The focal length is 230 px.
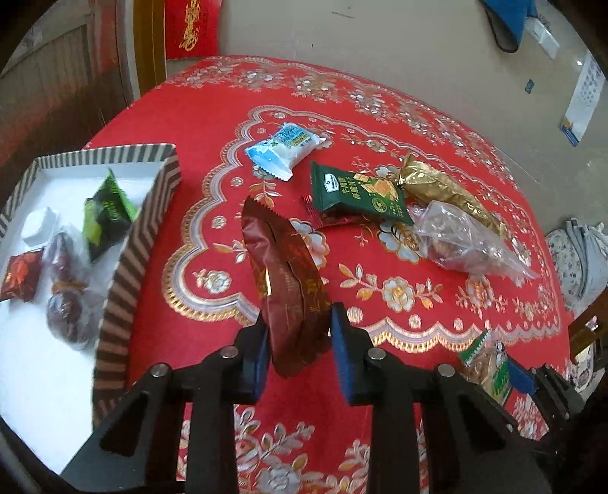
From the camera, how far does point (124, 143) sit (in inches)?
7.64

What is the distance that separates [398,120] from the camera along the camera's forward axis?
1.098ft

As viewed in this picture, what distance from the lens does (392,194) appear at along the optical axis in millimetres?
191

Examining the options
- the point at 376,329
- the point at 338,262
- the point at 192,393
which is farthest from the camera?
the point at 338,262

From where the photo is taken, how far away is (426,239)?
7.07 inches

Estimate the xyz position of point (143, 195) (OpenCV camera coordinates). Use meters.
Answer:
(-0.131, -0.046, 0.158)

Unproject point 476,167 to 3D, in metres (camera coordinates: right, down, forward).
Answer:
(0.334, -0.160, 0.332)

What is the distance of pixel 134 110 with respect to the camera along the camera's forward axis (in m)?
0.231

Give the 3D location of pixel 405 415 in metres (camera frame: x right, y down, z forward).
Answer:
(0.028, 0.045, 0.048)

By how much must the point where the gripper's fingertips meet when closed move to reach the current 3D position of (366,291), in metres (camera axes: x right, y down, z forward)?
(0.047, -0.006, 0.030)

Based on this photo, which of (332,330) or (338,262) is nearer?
(332,330)

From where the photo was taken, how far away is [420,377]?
6.5 cm

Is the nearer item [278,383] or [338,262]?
[278,383]

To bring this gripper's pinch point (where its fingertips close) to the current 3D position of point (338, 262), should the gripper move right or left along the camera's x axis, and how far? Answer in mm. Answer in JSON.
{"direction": "right", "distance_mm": 27}

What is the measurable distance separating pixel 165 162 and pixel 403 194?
205mm

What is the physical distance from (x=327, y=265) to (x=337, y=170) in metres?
0.087

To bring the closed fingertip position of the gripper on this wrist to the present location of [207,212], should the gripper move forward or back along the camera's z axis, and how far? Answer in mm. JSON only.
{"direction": "forward", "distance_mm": 37}

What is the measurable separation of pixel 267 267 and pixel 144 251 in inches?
3.70

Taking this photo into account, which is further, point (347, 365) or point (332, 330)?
point (332, 330)

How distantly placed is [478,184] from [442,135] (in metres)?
0.133

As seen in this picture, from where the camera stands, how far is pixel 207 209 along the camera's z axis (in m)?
0.169

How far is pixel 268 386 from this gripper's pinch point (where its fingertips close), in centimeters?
4.9

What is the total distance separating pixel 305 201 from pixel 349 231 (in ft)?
0.143

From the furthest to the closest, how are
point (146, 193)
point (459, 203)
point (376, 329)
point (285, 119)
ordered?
point (285, 119)
point (459, 203)
point (376, 329)
point (146, 193)

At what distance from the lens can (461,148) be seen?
1.173ft

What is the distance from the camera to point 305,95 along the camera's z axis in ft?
1.003

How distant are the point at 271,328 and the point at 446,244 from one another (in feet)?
0.519
